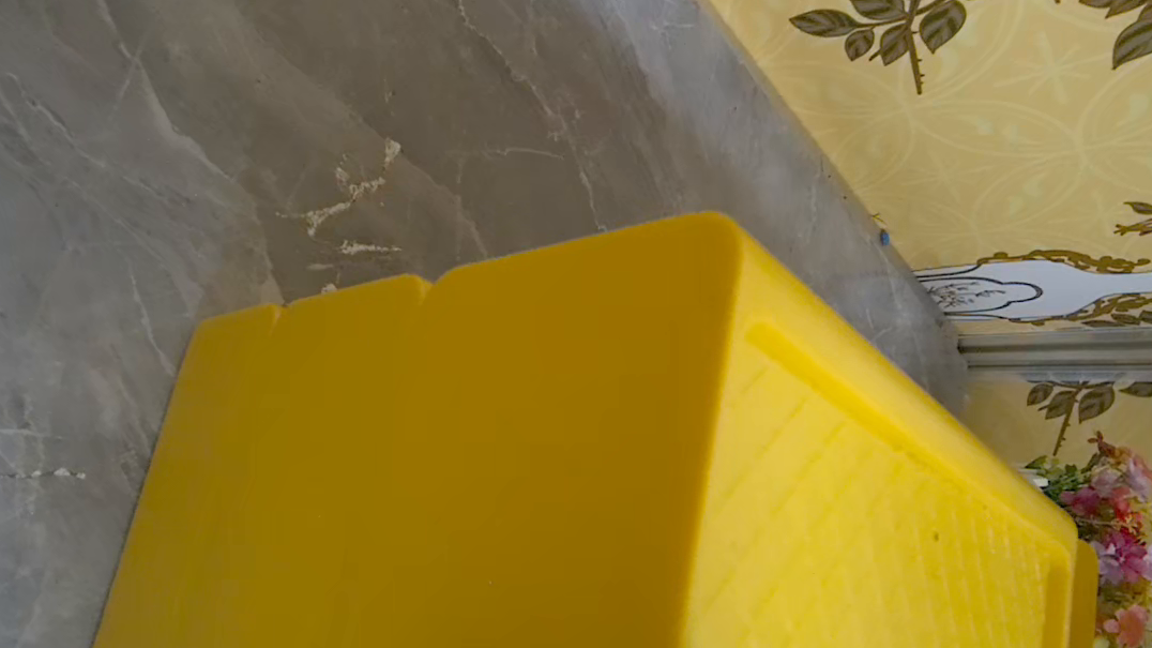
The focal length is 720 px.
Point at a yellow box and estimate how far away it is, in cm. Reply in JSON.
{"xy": [556, 513], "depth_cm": 10.0}
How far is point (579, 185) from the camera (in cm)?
40.0
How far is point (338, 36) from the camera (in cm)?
30.4
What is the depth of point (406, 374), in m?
0.14
